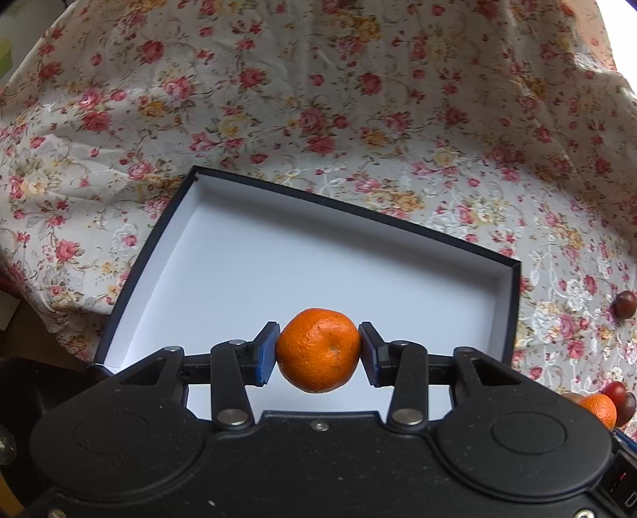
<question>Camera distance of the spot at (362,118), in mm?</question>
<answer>Close to 285 mm.</answer>
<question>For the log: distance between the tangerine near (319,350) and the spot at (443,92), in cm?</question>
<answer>About 29.9 cm.</answer>
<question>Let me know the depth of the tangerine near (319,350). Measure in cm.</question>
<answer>Around 11.5 cm.</answer>
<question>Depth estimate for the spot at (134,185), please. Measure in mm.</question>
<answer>I'd say 239 mm.</answer>
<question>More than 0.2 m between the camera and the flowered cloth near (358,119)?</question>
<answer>Yes.</answer>
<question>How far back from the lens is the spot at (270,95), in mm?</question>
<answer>It's 257 mm away.</answer>
